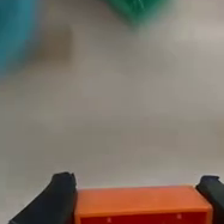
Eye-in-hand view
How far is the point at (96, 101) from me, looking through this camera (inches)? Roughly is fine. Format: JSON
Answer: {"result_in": 9}
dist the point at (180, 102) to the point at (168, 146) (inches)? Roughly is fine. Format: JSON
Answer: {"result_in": 1}
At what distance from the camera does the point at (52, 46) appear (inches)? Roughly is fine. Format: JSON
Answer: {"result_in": 9}
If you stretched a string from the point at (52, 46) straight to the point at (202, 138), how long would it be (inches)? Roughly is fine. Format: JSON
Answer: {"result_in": 4}
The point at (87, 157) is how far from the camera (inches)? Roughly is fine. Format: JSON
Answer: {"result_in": 9}
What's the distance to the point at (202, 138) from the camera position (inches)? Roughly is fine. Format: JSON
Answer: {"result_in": 9}
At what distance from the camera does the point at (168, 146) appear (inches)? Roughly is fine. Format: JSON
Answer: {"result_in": 9}
